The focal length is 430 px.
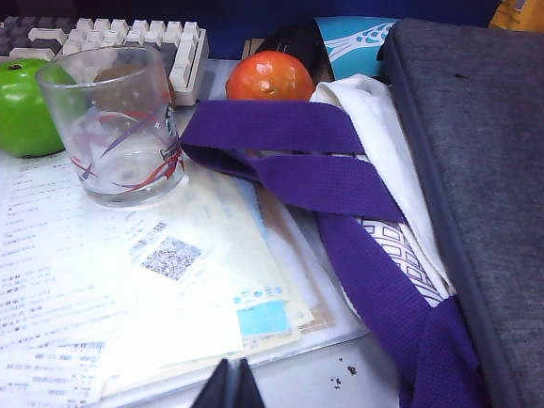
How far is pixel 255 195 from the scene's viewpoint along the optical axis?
327 mm

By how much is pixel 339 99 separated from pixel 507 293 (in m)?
0.169

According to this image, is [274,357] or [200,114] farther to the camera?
[200,114]

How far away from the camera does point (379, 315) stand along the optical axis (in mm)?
214

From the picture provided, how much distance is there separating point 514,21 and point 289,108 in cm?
29.0

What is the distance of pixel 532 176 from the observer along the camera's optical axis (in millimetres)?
245

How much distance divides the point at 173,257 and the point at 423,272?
14.9 centimetres

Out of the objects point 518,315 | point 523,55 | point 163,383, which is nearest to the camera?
point 518,315

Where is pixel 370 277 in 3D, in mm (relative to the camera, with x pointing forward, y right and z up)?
(222, 51, -38)

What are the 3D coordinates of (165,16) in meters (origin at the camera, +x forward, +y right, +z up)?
(0.520, -0.130, 0.229)

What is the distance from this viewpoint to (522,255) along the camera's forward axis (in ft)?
0.682

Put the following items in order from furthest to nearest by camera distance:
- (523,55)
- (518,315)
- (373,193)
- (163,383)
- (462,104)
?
(523,55) > (462,104) > (373,193) > (163,383) > (518,315)

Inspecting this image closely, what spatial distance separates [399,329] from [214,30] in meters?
0.451

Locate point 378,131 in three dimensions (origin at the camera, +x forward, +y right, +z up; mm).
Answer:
(284, 71, 49)

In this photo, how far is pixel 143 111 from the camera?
0.886 feet

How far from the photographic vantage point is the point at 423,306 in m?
0.203

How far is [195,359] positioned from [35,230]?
15.1cm

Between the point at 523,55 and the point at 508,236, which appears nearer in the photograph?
the point at 508,236

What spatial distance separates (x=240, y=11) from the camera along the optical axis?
1.709ft

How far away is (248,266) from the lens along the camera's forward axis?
0.885ft

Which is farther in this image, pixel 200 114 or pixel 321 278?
pixel 200 114

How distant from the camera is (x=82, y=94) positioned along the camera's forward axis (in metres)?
0.249

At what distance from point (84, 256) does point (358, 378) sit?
179 mm
